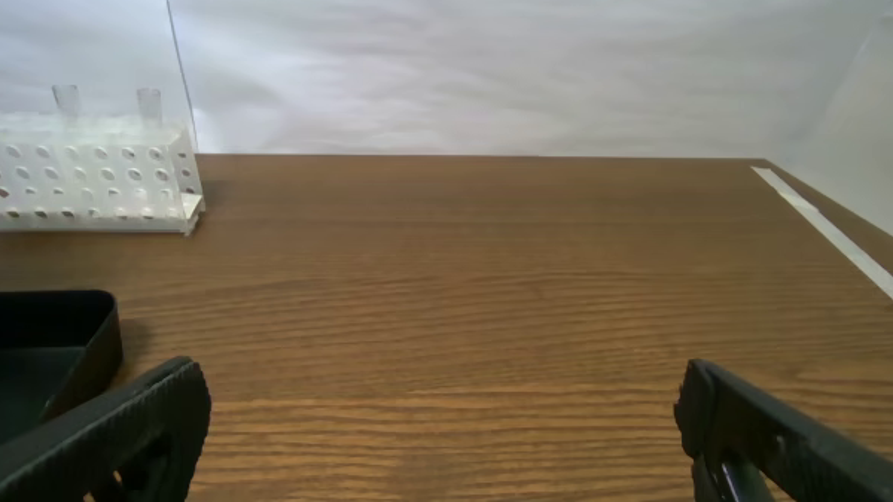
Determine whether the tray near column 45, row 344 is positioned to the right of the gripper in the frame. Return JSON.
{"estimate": false}
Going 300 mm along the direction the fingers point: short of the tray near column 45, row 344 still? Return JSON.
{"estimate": false}
